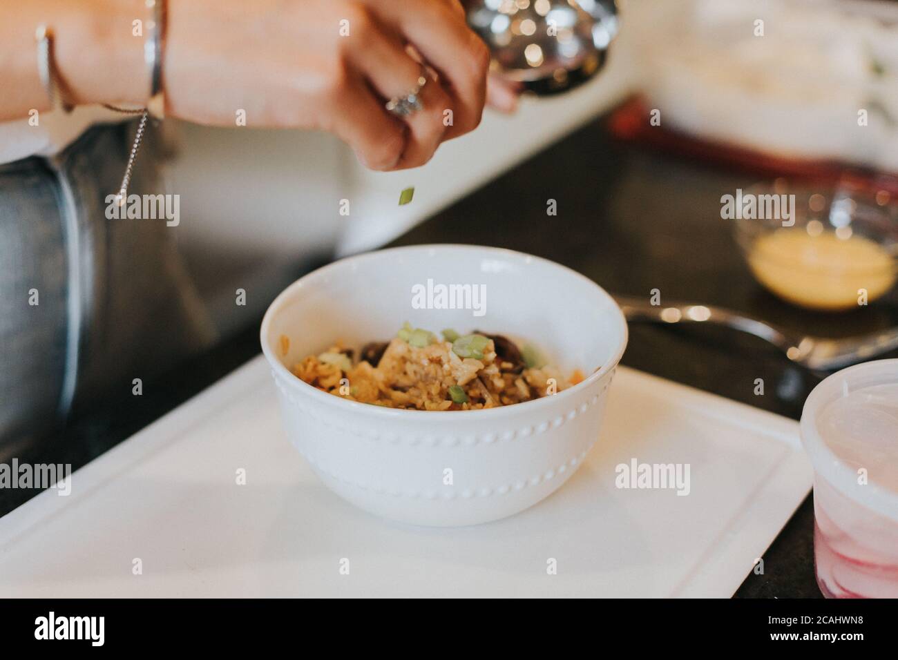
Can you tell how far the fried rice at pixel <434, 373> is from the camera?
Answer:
25.2 in
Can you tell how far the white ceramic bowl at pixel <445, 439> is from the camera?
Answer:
22.7 in
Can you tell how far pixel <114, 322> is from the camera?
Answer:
32.7 in
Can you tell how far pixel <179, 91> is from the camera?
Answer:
22.6 in
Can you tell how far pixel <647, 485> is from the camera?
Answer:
26.3 in
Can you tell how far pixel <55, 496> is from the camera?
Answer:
25.5 in
